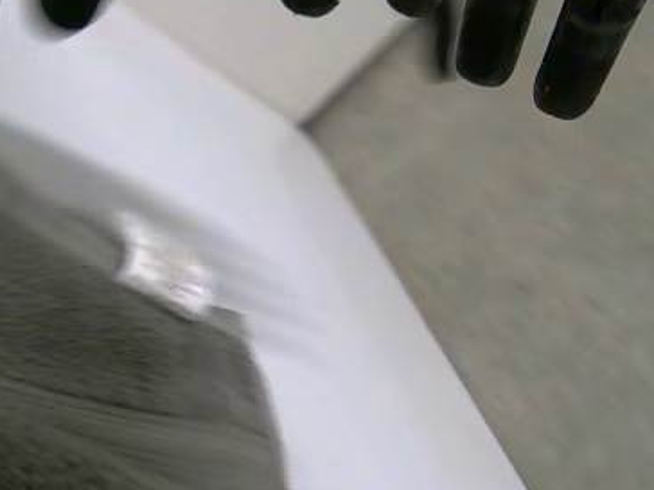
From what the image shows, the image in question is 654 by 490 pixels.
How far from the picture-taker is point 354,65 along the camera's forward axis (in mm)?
891

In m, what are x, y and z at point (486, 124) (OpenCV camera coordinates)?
(0.170, -0.129, 0.776)

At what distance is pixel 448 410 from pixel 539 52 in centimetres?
39.3

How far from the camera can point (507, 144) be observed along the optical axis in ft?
2.475

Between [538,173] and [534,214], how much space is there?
0.143 ft

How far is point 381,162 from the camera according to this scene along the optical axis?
2.768 ft

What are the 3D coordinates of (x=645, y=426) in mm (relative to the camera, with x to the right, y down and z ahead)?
(262, 150, 596)

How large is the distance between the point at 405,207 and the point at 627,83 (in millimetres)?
253

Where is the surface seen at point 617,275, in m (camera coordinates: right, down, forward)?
(0.258, 0.027, 0.648)

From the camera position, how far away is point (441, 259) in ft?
2.484

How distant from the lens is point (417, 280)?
0.763 metres

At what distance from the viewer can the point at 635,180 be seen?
665 millimetres

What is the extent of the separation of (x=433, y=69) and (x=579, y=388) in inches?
15.87

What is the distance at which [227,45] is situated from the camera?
0.796 metres

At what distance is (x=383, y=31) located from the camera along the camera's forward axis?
2.851 ft

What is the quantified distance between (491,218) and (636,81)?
0.606 feet

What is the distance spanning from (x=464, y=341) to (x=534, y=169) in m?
0.187

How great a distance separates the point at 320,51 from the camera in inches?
33.57
